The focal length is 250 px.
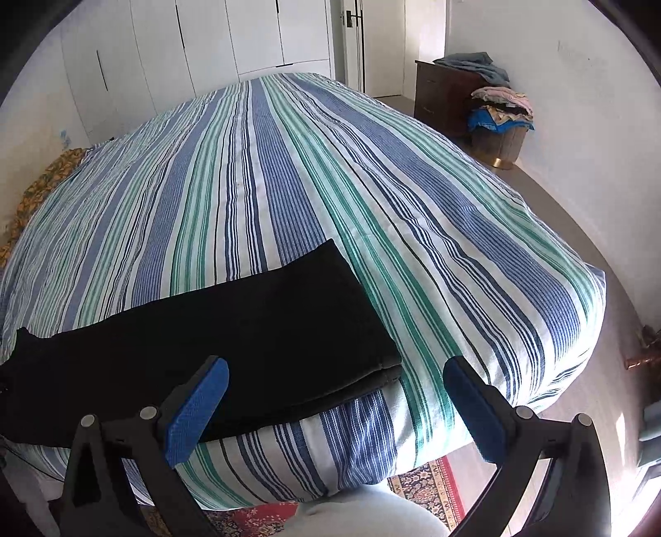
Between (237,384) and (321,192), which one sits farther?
(321,192)

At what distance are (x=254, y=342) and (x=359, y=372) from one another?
8.6 cm

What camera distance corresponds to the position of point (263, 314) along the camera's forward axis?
20.8 cm

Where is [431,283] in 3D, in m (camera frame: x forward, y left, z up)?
(0.216, -0.086, -0.001)

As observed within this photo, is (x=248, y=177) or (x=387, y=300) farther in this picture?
(x=248, y=177)

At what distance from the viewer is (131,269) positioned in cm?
27.6

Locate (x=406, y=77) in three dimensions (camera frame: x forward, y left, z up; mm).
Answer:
(2159, -847, 2415)

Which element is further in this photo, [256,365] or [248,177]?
[248,177]

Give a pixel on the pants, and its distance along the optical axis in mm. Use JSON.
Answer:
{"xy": [256, 331], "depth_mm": 197}

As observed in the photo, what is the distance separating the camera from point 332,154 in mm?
383

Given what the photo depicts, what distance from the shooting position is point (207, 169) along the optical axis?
406 millimetres

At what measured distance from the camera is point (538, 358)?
150 mm

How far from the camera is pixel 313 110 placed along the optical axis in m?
0.553

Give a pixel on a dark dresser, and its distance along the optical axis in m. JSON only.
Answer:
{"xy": [446, 95], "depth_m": 1.180}

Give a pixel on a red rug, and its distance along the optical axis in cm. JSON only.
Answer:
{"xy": [430, 483], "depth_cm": 49.1}

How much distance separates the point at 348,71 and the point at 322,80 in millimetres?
1420

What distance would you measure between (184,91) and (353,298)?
2422mm

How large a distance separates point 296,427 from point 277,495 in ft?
0.236

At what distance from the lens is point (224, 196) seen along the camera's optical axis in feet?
1.133

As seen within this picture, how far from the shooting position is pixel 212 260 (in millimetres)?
268
